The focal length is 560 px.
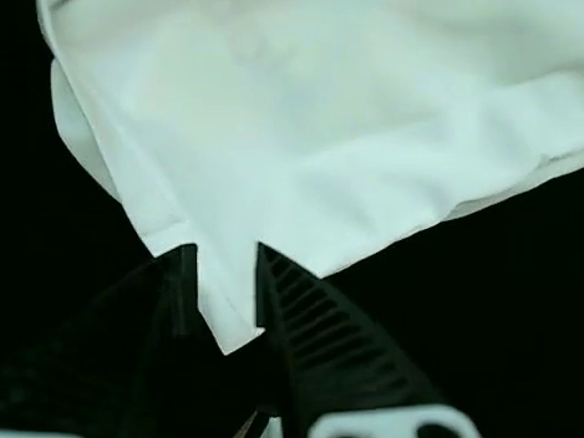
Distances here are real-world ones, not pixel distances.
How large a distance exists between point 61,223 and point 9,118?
45 millimetres

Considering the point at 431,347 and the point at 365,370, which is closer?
the point at 365,370

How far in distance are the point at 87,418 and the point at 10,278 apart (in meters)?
0.176

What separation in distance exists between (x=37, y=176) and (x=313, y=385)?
168 millimetres

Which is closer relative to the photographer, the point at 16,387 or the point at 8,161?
the point at 16,387

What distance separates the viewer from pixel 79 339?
0.090 metres

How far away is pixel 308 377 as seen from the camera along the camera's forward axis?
0.283ft

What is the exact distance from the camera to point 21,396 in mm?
76

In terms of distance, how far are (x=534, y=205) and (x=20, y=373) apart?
0.204m

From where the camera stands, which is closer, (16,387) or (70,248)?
(16,387)

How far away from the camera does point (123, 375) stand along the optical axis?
0.084 m

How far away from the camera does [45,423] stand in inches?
2.86

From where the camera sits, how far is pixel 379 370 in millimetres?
89

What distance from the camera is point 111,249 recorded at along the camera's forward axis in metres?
0.227

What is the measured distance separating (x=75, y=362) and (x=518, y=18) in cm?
17.0

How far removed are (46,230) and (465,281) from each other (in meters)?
0.172

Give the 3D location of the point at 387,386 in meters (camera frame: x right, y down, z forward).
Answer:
(0.014, 0.024, 0.086)

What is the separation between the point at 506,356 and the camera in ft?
0.850

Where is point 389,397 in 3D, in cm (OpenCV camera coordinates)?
(1.4, 2.5, 8.4)

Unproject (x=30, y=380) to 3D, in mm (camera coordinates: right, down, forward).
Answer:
(-37, 23, 80)

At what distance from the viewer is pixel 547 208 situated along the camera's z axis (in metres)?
0.233
